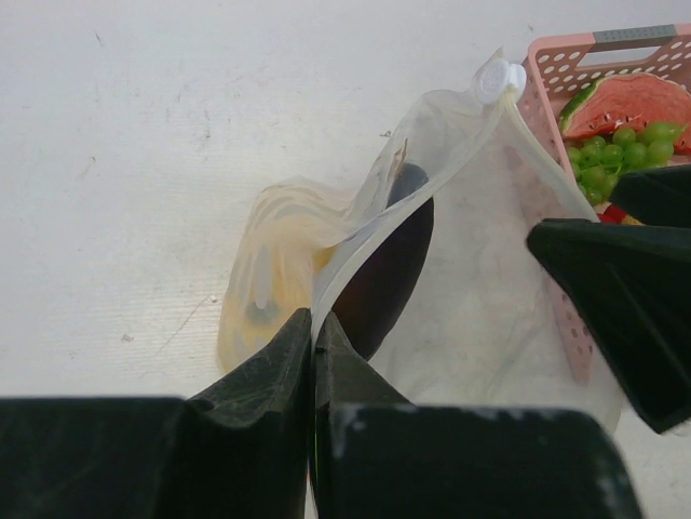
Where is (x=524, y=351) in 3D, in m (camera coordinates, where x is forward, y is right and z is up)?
(0.405, 0.154, -0.080)

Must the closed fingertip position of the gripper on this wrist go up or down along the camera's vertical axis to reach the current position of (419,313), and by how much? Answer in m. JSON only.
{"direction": "down", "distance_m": 0.027}

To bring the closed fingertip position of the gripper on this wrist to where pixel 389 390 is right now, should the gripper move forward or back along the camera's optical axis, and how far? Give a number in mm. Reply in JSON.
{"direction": "back", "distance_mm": 67}

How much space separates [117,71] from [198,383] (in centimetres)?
28.0

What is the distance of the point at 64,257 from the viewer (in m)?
0.363

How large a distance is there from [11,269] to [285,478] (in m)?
0.376

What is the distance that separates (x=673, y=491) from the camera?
39.4cm

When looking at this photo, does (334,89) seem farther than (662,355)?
Yes

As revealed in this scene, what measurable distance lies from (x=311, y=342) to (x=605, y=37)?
1.341ft

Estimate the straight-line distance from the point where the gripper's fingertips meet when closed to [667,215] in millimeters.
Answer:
150

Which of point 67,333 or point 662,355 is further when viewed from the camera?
point 67,333

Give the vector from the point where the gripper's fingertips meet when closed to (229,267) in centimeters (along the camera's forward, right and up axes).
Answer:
(23.3, -8.7, 1.2)

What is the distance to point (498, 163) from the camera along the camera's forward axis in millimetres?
445

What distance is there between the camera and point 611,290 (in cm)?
15.6

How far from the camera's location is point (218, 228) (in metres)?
0.389

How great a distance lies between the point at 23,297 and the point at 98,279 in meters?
0.057

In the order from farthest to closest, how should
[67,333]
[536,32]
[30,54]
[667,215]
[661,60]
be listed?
[536,32], [661,60], [30,54], [67,333], [667,215]

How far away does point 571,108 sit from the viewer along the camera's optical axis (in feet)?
1.417

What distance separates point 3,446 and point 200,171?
1.283 ft

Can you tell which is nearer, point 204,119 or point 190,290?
point 190,290

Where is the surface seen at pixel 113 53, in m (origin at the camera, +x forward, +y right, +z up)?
(0.410, -0.207, 0.184)

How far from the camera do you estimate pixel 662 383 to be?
14.4 centimetres

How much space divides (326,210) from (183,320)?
0.485 feet

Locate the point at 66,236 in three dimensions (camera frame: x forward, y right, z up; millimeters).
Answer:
(367, -225, 19)

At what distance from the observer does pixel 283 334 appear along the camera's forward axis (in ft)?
0.383

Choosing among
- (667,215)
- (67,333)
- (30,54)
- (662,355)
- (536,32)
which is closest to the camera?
(662,355)

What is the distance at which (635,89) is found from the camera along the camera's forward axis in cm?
43.6
